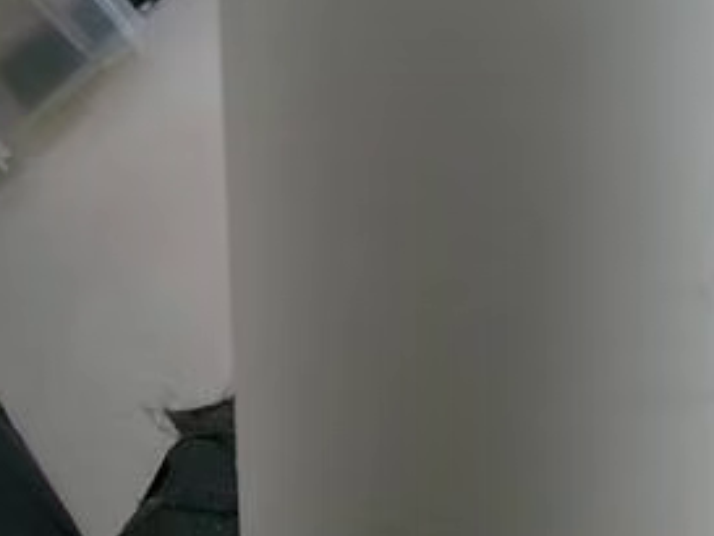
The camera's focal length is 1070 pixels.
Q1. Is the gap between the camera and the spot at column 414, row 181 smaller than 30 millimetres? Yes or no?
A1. No.

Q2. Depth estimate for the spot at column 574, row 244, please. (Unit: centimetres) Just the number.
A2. 5.4

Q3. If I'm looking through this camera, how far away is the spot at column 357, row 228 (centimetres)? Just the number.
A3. 5.6

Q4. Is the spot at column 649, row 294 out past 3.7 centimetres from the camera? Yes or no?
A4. Yes.

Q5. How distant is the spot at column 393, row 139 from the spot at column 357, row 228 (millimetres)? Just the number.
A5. 5

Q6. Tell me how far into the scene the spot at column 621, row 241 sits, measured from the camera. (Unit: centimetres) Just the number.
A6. 5.4

